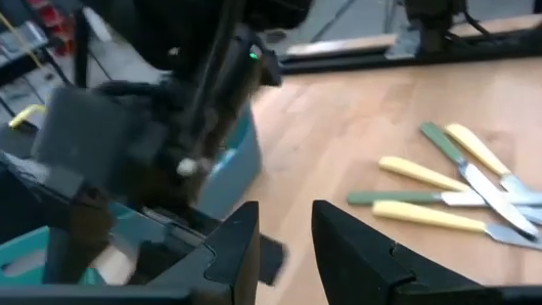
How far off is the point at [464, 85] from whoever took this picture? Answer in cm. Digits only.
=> 55.6
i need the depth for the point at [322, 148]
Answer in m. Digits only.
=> 0.530
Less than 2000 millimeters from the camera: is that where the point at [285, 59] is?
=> Yes
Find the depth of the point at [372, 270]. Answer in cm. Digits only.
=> 6.4
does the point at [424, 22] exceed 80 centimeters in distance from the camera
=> No
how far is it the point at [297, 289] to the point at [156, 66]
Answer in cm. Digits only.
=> 26.5
